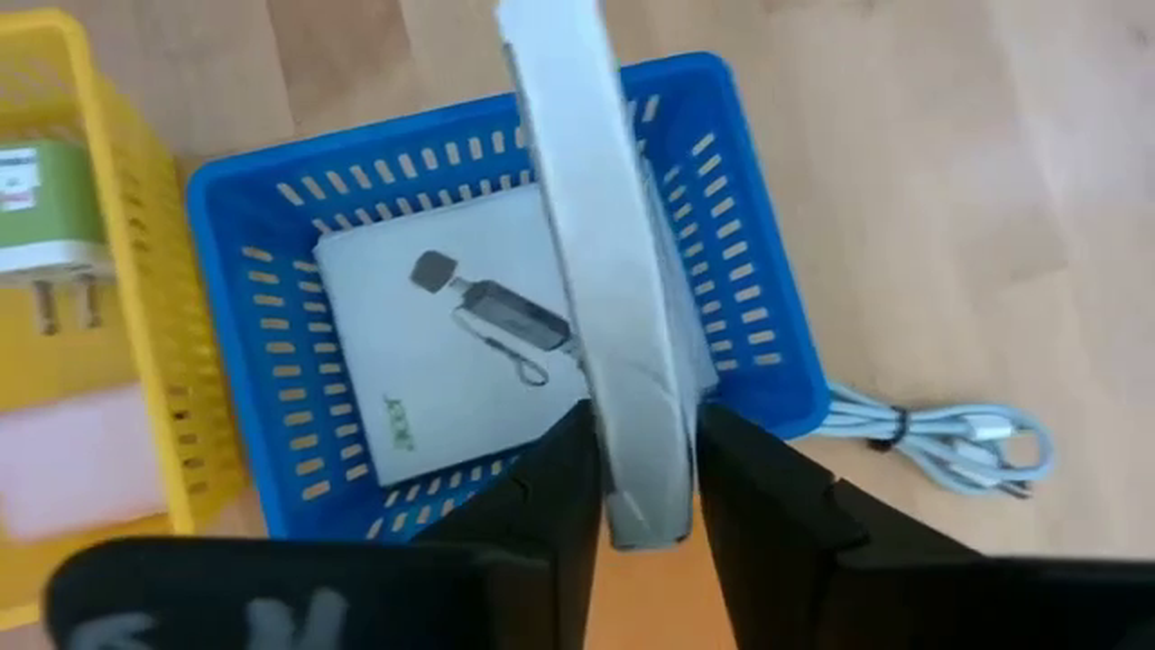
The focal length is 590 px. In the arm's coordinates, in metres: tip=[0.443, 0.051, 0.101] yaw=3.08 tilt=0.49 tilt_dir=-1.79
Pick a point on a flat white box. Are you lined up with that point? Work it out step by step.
Flat white box: at (605, 271)
Going straight down, the gripper lands at: (636, 433)
Gap right in the image ≈ -0.009 m
Gap up in the image ≈ 0.025 m
Image right, in the arm's axes = (cos(yaw), sin(yaw)) = (cos(3.08), sin(3.08)) = (-0.998, 0.062)
Image up, in the arm's axes = (-sin(yaw), cos(yaw)) = (-0.062, -0.998)
Move = gap right · image right + gap up · image up = -0.009 · (-0.998, 0.062) + 0.025 · (-0.062, -0.998) = (0.007, -0.026) m
Target = tip + move = (0.443, 0.051) + (0.007, -0.026) = (0.450, 0.025) m
Distance to move = √(0.007² + (-0.026)²) = 0.027 m
Lined up (within 0.02 m)? 0.027 ≥ 0.02, so no
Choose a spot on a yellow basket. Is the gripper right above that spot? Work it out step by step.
Yellow basket: at (109, 363)
Going straight down, the gripper lands at: (636, 433)
Gap right in the image ≈ -0.162 m
Gap up in the image ≈ 0.020 m
Image right, in the arm's axes = (cos(yaw), sin(yaw)) = (cos(3.08), sin(3.08)) = (-0.998, 0.062)
Image up, in the arm's axes = (-sin(yaw), cos(yaw)) = (-0.062, -0.998)
Move = gap right · image right + gap up · image up = -0.162 · (-0.998, 0.062) + 0.020 · (-0.062, -0.998) = (0.160, -0.030) m
Target = tip + move = (0.443, 0.051) + (0.160, -0.030) = (0.603, 0.021) m
Distance to move = √(0.160² + (-0.030)²) = 0.163 m
Lined up (within 0.02 m)? 0.163 ≥ 0.02, so no
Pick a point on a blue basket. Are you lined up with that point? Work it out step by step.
Blue basket: at (237, 201)
Going straight down, the gripper lands at: (636, 433)
Gap right in the image ≈ -0.101 m
Gap up in the image ≈ 0.062 m
Image right, in the arm's axes = (cos(yaw), sin(yaw)) = (cos(3.08), sin(3.08)) = (-0.998, 0.062)
Image up, in the arm's axes = (-sin(yaw), cos(yaw)) = (-0.062, -0.998)
Move = gap right · image right + gap up · image up = -0.101 · (-0.998, 0.062) + 0.062 · (-0.062, -0.998) = (0.097, -0.068) m
Target = tip + move = (0.443, 0.051) + (0.097, -0.068) = (0.540, -0.017) m
Distance to move = √(0.097² + (-0.068)²) = 0.118 m
Lined up (within 0.02 m)? 0.118 ≥ 0.02, so no
